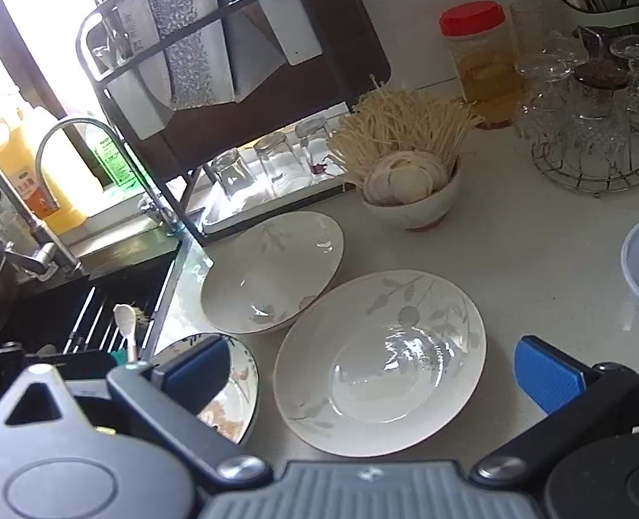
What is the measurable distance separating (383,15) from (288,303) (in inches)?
16.85

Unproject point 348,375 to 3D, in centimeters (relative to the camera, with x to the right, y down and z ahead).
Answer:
(2.4, 10.4, 38.6)

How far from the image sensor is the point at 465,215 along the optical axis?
47.8cm

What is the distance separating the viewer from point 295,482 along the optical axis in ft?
0.180

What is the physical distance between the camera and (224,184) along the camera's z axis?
66.9 cm

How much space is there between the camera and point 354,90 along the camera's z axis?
0.574 m

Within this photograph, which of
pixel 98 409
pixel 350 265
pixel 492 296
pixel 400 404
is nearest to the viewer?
pixel 98 409

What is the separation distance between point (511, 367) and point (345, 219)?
29.8 cm

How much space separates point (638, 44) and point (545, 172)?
19.5 centimetres

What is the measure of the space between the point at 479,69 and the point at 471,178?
0.528ft

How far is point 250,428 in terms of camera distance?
36.2 centimetres

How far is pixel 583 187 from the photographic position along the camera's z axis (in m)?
0.425

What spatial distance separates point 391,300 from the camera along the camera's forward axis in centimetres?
41.5

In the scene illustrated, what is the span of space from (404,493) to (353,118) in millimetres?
470

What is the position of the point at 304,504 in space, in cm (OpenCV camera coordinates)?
(-0.3, 3.1, 5.1)

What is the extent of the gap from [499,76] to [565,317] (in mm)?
363

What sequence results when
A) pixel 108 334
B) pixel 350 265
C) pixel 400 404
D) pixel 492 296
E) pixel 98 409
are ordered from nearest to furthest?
pixel 98 409 → pixel 400 404 → pixel 492 296 → pixel 350 265 → pixel 108 334

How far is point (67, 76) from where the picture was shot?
77.3 centimetres

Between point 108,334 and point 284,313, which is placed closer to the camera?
point 284,313

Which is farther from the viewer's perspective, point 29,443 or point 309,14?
point 309,14

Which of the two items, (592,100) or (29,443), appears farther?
(592,100)

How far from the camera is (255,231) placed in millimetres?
569

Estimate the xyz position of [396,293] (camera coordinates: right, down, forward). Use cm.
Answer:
(7.2, 3.2, 41.3)
